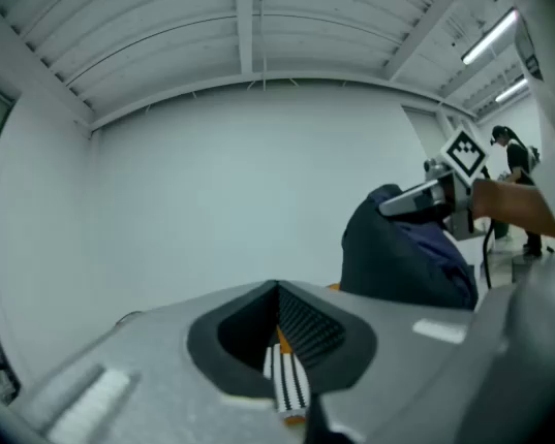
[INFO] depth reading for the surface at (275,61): 1.4 m.
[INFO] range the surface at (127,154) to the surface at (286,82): 2.3 m.
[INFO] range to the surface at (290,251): 1.4 m.
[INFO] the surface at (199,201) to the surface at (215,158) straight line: 0.5 m.
